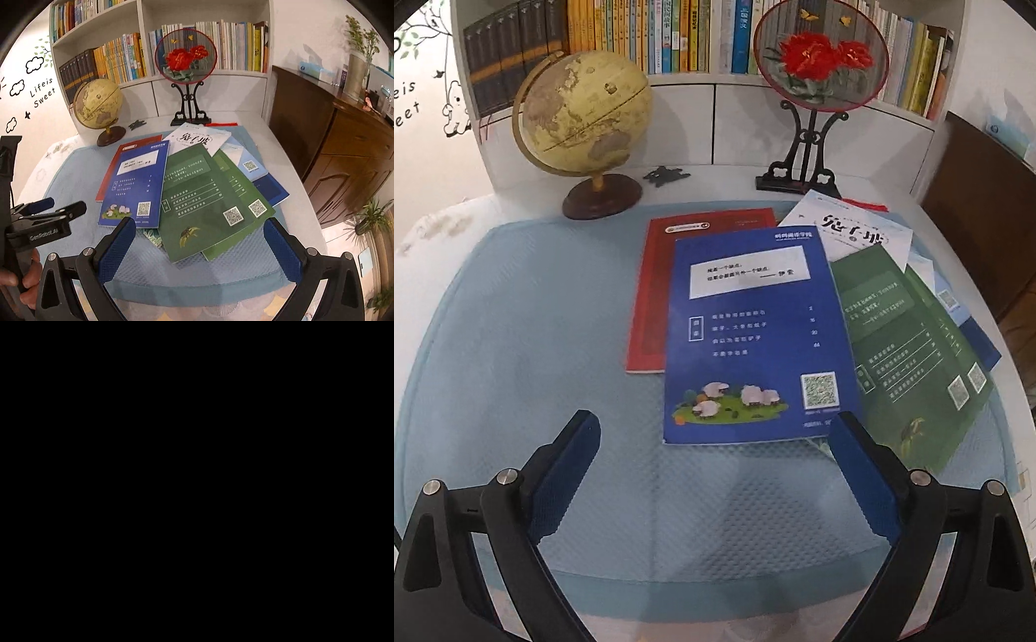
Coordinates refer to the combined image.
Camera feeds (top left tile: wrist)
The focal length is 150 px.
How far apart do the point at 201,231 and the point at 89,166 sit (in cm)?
44.3

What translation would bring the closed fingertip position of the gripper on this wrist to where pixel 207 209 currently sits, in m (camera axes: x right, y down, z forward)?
(0.015, 0.027, 0.149)

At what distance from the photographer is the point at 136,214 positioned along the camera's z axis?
0.911 ft

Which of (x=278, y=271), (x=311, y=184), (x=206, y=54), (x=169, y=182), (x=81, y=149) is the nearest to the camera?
(x=278, y=271)

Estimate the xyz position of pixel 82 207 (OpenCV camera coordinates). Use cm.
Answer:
(-15.4, 4.3, 15.6)

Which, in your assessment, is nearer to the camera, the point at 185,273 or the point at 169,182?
the point at 185,273

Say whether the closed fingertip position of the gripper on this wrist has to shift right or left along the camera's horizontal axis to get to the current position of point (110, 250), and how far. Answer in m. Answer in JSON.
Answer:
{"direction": "left", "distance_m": 0.051}

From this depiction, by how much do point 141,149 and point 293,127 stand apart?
50.8 cm

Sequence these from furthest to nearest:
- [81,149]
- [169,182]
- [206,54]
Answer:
[81,149], [206,54], [169,182]

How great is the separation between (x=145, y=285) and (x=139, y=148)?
345 millimetres

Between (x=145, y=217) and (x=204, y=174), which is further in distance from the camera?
(x=204, y=174)

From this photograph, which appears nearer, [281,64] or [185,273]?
[185,273]

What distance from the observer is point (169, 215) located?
0.274 meters

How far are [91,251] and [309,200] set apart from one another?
0.418m

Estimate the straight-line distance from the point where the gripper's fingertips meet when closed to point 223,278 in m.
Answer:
0.166

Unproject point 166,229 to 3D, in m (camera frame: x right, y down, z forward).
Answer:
(-0.059, 0.098, 0.259)

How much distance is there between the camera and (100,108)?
393 millimetres

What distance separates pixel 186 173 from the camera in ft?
1.060

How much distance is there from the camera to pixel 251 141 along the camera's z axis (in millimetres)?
455

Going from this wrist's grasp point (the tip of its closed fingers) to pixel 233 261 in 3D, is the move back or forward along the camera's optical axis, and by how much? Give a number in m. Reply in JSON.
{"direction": "forward", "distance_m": 0.101}

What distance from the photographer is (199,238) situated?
0.813ft

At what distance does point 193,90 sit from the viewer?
474mm

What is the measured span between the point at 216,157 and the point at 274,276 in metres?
0.289

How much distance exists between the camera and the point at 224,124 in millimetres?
539

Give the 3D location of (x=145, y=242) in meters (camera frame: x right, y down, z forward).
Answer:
(-0.104, 0.131, 0.264)

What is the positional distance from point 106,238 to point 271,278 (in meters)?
0.264

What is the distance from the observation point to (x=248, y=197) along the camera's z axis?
0.296 metres
